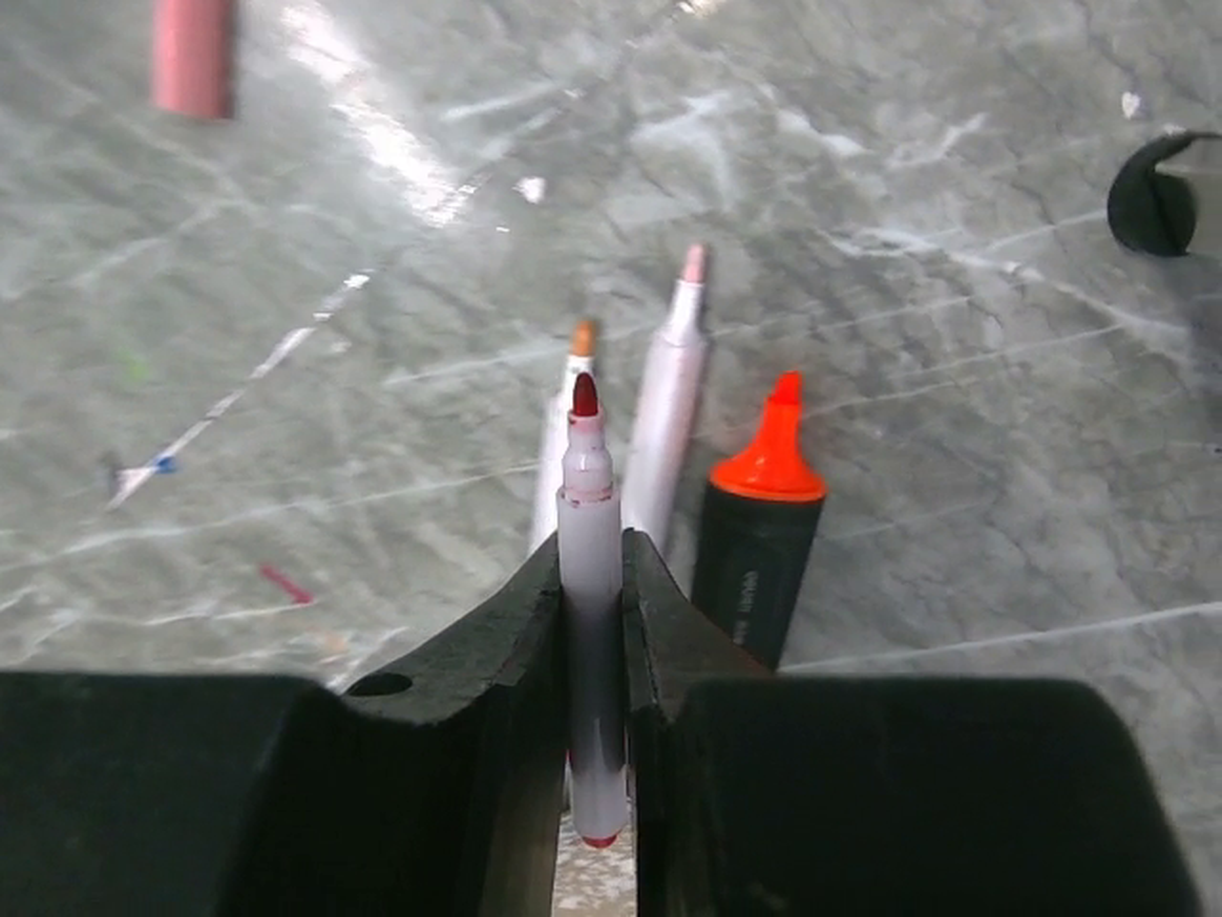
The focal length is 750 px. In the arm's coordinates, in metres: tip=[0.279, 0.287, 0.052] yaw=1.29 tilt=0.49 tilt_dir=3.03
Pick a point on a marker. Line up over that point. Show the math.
Marker: pixel (669, 400)
Going straight down, the gripper lands at: (616, 479)
Error right in the image ≈ 0.013 m
Error up in the image ≈ 0.020 m
Image right, in the arm's axes = (cos(yaw), sin(yaw)) = (cos(1.29), sin(1.29)) = (0.277, 0.961)
Image up, in the arm's axes = (-sin(yaw), cos(yaw)) = (-0.961, 0.277)
Move = error right · image right + error up · image up = 0.013 · (0.277, 0.961) + 0.020 · (-0.961, 0.277) = (-0.016, 0.018) m
Goal = tip + move = (0.279, 0.287) + (-0.016, 0.018) = (0.263, 0.305) m
Length of the move = √((-0.016)² + 0.018²) = 0.024 m
Lined up to begin with (within 0.02 m)? 0.024 ≥ 0.02, so no
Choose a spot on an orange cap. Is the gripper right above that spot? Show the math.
Orange cap: pixel (770, 469)
Going straight down, the gripper lands at: (616, 479)
Error right in the image ≈ 0.036 m
Error up in the image ≈ 0.006 m
Image right, in the arm's axes = (cos(yaw), sin(yaw)) = (cos(1.29), sin(1.29)) = (0.277, 0.961)
Image up, in the arm's axes = (-sin(yaw), cos(yaw)) = (-0.961, 0.277)
Move = error right · image right + error up · image up = 0.036 · (0.277, 0.961) + 0.006 · (-0.961, 0.277) = (0.004, 0.036) m
Goal = tip + move = (0.279, 0.287) + (0.004, 0.036) = (0.283, 0.323) m
Length of the move = √(0.004² + 0.036²) = 0.036 m
Lined up (within 0.02 m)? 0.036 ≥ 0.02, so no
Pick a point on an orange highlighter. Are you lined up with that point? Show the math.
Orange highlighter: pixel (760, 507)
Going straight down, the gripper lands at: (616, 479)
Error right in the image ≈ 0.034 m
Error up in the image ≈ -0.003 m
Image right, in the arm's axes = (cos(yaw), sin(yaw)) = (cos(1.29), sin(1.29)) = (0.277, 0.961)
Image up, in the arm's axes = (-sin(yaw), cos(yaw)) = (-0.961, 0.277)
Move = error right · image right + error up · image up = 0.034 · (0.277, 0.961) + (-0.003) · (-0.961, 0.277) = (0.012, 0.032) m
Goal = tip + move = (0.279, 0.287) + (0.012, 0.032) = (0.291, 0.319) m
Length of the move = √(0.012² + 0.032²) = 0.034 m
Lined up (within 0.02 m)? 0.034 ≥ 0.02, so no
